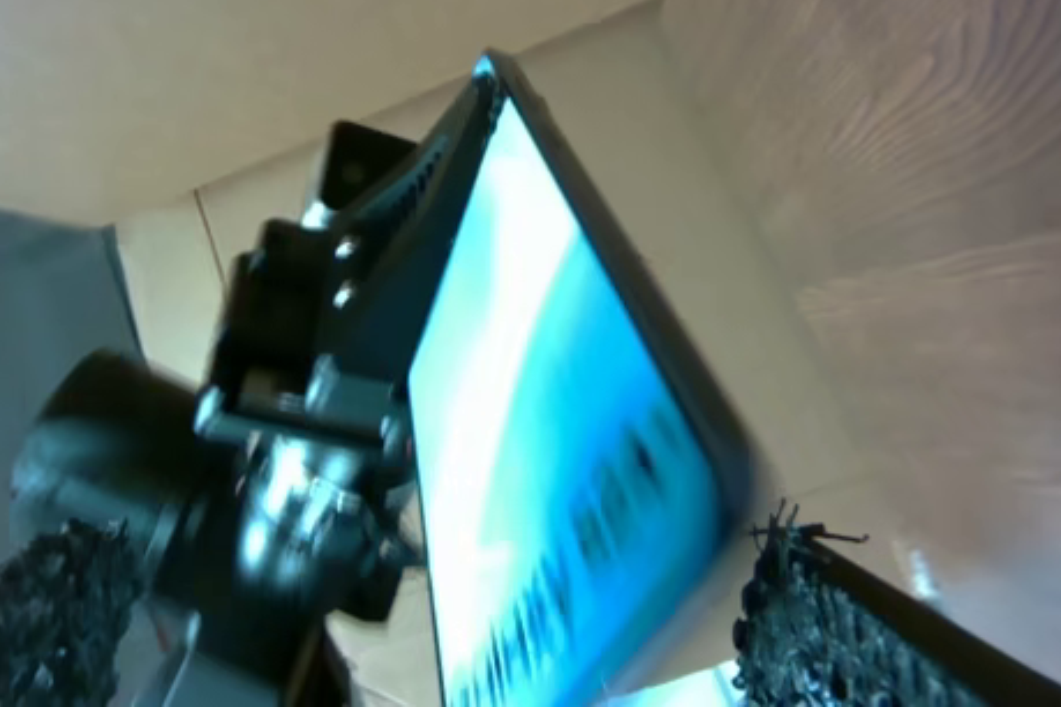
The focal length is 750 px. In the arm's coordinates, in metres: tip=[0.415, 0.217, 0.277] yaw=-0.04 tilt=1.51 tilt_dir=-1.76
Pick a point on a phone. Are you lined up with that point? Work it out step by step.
Phone: pixel (583, 451)
Spot straight below the gripper: (582, 513)
Gap right in the image ≈ -0.005 m
Gap up in the image ≈ -0.006 m, after correcting for the viewing angle (in raw pixels, the point is above the landing spot)
Image right, in the arm's axes = (cos(yaw), sin(yaw)) = (cos(-0.04), sin(-0.04)) = (0.999, -0.040)
Image up, in the arm's axes = (-sin(yaw), cos(yaw)) = (0.040, 0.999)
Move = gap right * image right + gap up * image up = -0.005 * (0.999, -0.040) + (-0.006) * (0.040, 0.999) = (-0.005, -0.006) m
Target = tip + move = (0.415, 0.217) + (-0.005, -0.006) = (0.410, 0.211) m
Length of the move = sqrt((-0.005)^2 + (-0.006)^2) = 0.008 m
Lined up (within 0.02 m)? 0.008 < 0.02, so yes
